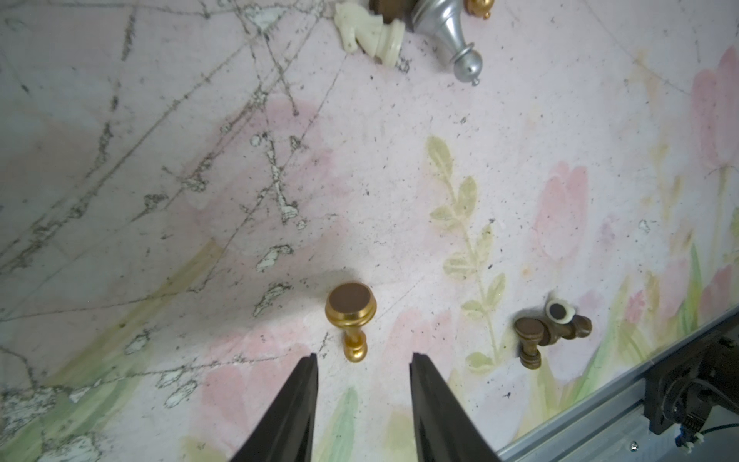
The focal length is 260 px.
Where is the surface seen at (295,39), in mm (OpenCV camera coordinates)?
(-30, -77, 114)

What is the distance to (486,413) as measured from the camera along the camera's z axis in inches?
7.57

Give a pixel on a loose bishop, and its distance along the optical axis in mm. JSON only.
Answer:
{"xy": [451, 35], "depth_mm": 118}

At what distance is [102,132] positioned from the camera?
9.8 centimetres

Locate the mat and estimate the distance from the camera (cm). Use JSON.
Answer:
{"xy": [160, 180], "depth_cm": 10.6}

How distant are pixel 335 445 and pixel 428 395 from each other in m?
0.116

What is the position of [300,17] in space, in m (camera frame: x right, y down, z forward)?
(-0.028, -0.085, 0.113)

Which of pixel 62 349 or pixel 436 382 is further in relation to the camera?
pixel 62 349

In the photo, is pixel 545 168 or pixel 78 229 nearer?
pixel 78 229

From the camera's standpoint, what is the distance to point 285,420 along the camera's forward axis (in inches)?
2.58

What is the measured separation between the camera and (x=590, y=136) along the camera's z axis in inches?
7.18

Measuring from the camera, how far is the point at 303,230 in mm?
128

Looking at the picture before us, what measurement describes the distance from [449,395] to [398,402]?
0.109 metres

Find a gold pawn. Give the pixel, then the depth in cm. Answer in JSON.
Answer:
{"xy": [351, 316], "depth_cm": 11.9}

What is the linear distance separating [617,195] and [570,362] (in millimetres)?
132

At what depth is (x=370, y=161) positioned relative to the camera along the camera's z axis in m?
0.134

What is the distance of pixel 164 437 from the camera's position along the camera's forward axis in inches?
4.81

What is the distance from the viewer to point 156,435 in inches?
4.76

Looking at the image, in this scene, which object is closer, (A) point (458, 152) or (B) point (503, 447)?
(A) point (458, 152)

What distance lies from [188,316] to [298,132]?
9.3 cm
